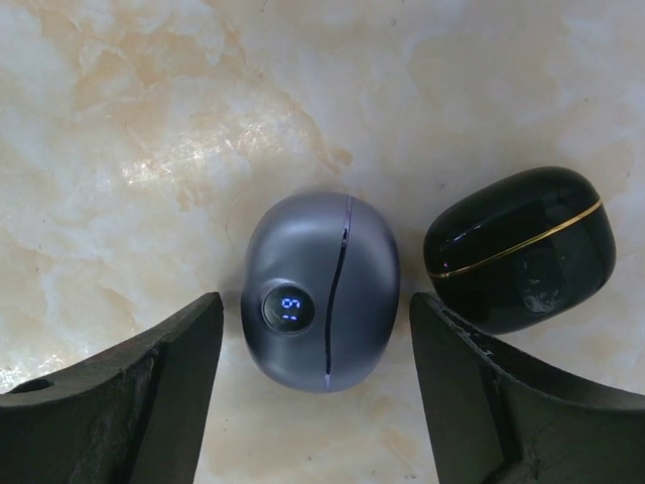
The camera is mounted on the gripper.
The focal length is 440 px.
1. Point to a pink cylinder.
Not found.
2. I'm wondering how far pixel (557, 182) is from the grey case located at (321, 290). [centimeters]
Approx. 7.3 centimetres.
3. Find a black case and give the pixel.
(519, 247)
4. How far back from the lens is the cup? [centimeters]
Not in the image.
